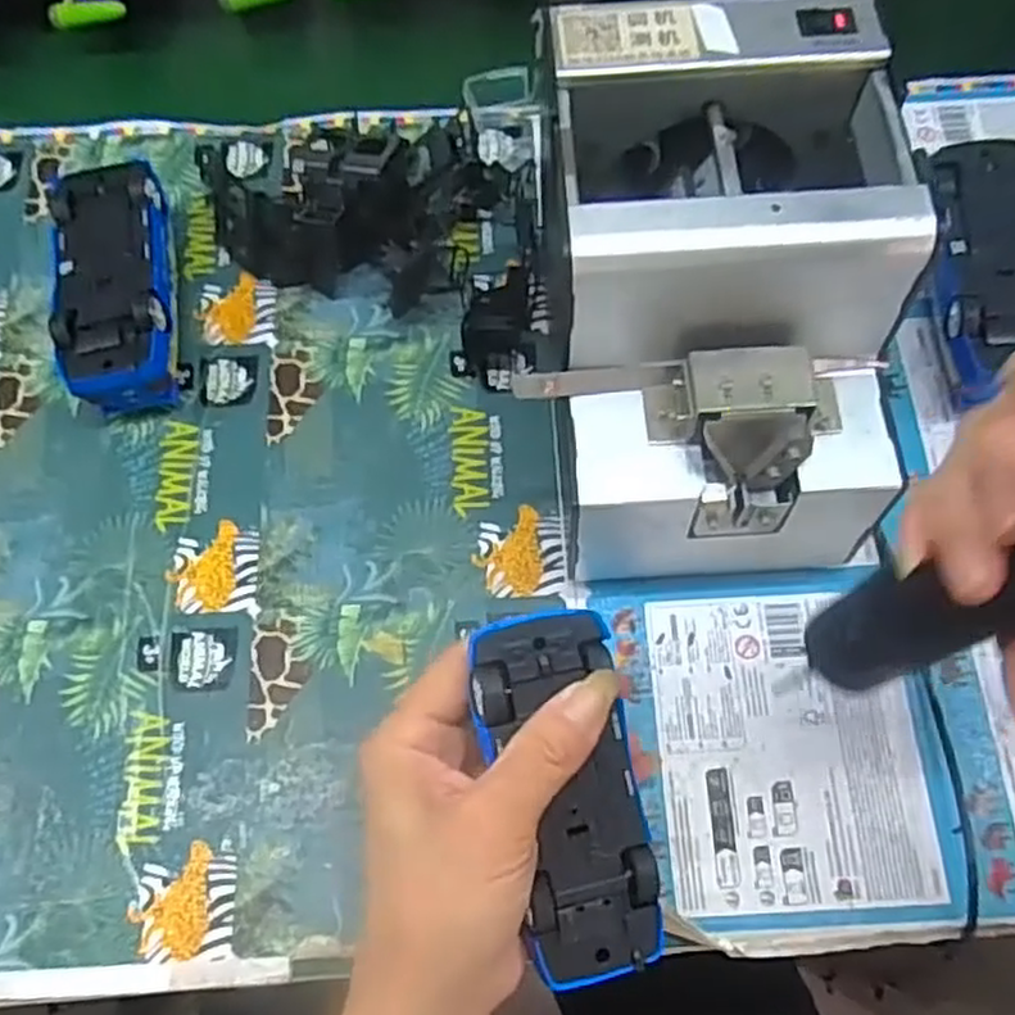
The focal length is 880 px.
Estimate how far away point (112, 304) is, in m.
0.41
